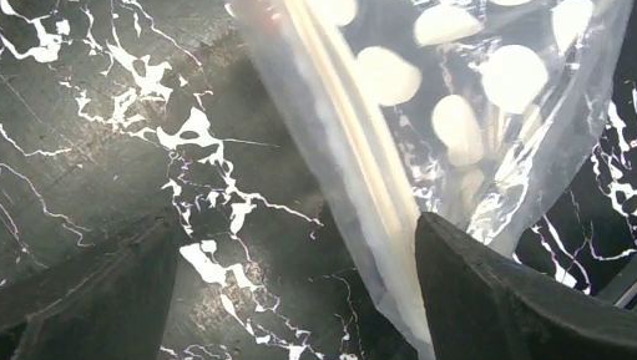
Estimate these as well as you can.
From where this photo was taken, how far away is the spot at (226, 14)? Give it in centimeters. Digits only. 28.9
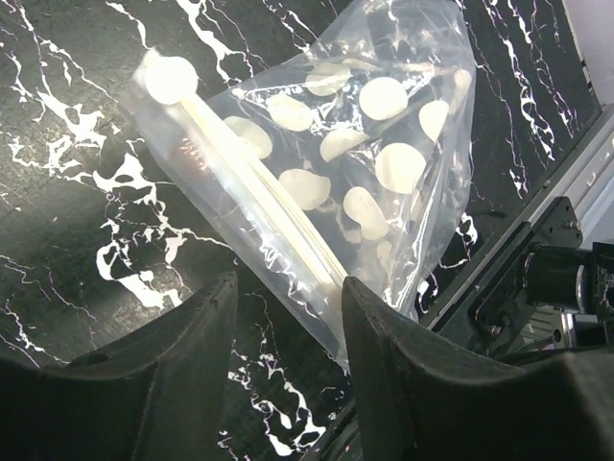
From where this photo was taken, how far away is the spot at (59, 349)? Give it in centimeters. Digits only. 22.5
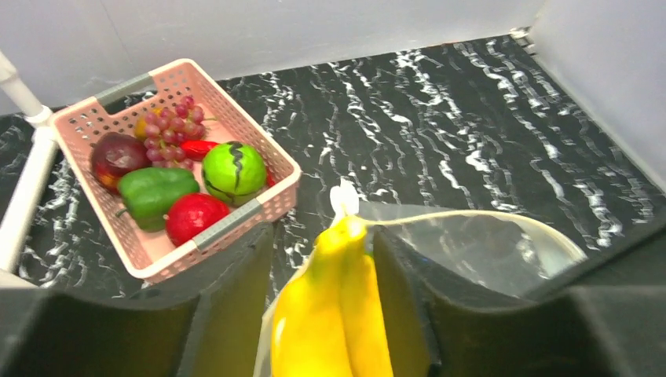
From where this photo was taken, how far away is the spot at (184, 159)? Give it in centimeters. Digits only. 47.9
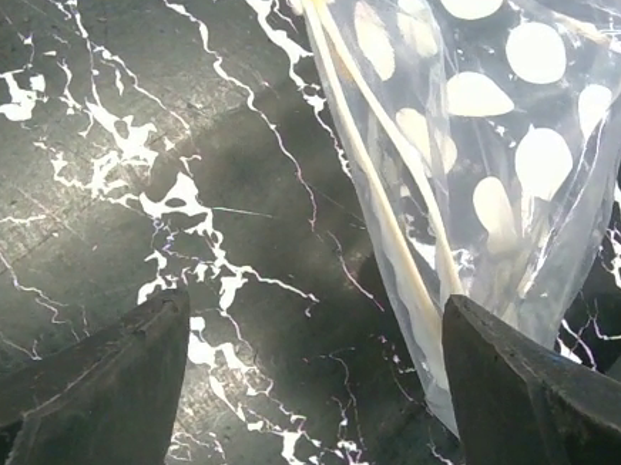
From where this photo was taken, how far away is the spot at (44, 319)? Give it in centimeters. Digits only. 27.6
